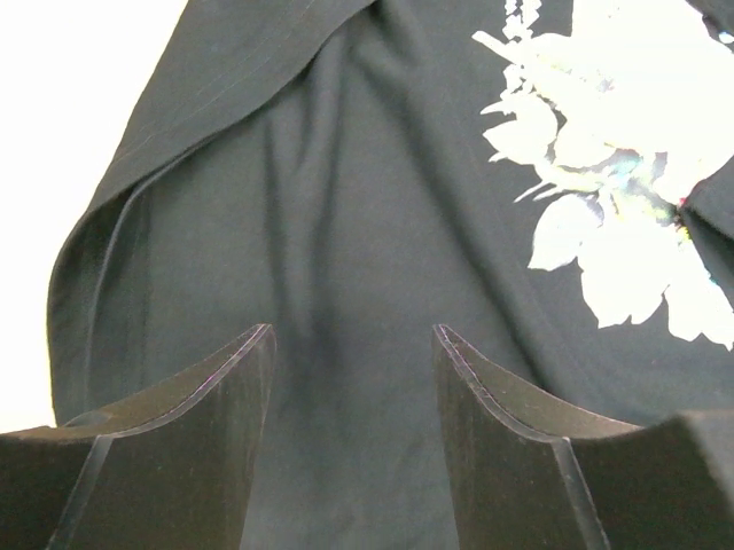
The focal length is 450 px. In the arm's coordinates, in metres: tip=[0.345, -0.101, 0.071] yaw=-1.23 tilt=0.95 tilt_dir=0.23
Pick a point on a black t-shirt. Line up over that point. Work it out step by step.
Black t-shirt: at (302, 183)
Spot straight below the gripper: (336, 329)
Gap right in the picture: about -0.015 m
Gap up in the picture: about 0.067 m
Picture right, in the arm's axes = (cos(yaw), sin(yaw)) = (cos(-1.23), sin(-1.23)) = (0.334, -0.942)
Picture up, in the arm's axes = (-sin(yaw), cos(yaw)) = (0.942, 0.334)
Move = gap right * picture right + gap up * picture up = -0.015 * (0.334, -0.942) + 0.067 * (0.942, 0.334) = (0.058, 0.037) m
New position = tip + move = (0.345, -0.101) + (0.058, 0.037) = (0.403, -0.064) m
Distance to move = sqrt(0.058^2 + 0.037^2) = 0.069 m
Lined up already (within 0.02 m)? 0.069 >= 0.02, so no
